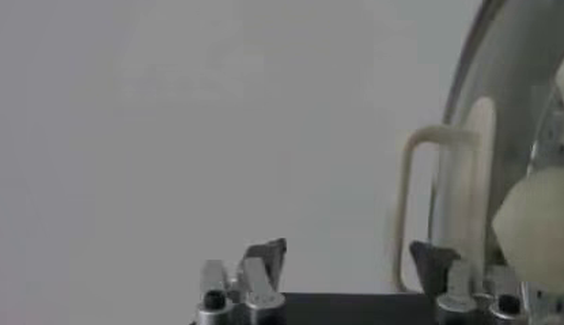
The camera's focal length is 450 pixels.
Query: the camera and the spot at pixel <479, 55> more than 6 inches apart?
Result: Yes.
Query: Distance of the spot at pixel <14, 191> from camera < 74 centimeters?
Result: Yes.
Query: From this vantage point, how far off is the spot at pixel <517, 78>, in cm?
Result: Roughly 29.4 centimeters from the viewpoint.
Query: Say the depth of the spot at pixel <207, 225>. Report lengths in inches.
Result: About 21.0 inches.
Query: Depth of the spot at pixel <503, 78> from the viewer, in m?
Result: Around 0.300 meters.
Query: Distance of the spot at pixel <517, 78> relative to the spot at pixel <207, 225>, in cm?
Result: About 37.0 centimeters.
